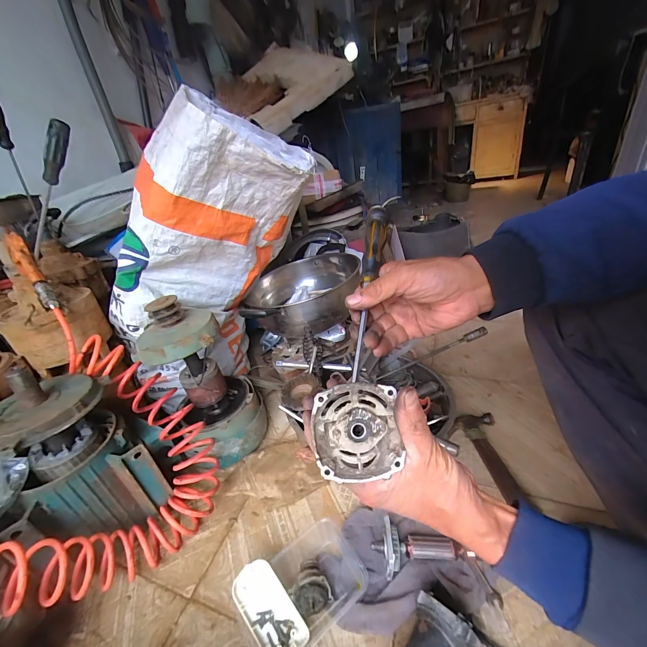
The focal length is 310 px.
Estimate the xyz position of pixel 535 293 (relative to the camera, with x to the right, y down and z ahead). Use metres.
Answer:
(0.198, -0.028, 0.292)

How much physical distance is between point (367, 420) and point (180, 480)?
0.452 meters

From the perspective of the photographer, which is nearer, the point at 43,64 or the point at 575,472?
the point at 575,472

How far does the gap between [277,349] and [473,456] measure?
54.6cm

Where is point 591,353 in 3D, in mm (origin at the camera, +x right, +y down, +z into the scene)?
(277, 31, 323)

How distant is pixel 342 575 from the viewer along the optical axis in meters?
0.463

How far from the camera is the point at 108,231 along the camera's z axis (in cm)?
102.8

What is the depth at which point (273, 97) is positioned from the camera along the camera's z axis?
1.862 metres

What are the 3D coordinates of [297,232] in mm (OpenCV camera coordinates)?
(-119, -421, 1455)

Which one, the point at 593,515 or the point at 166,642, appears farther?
the point at 593,515

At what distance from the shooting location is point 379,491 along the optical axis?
25.1cm

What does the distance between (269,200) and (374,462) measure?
47.5 centimetres

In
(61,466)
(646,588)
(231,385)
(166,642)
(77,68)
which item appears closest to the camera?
(646,588)

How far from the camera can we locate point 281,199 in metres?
0.564

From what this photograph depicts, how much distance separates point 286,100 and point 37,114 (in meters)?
1.107

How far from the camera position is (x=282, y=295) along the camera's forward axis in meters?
0.965

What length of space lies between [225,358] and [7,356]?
39.4 cm

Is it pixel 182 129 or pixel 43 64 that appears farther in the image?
pixel 43 64

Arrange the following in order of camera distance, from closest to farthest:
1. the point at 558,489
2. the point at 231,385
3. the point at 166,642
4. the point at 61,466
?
the point at 166,642
the point at 61,466
the point at 558,489
the point at 231,385

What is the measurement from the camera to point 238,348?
2.760 feet

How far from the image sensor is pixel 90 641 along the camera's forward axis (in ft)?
1.475

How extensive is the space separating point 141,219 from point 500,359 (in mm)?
876

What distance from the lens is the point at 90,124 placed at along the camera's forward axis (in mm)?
1251
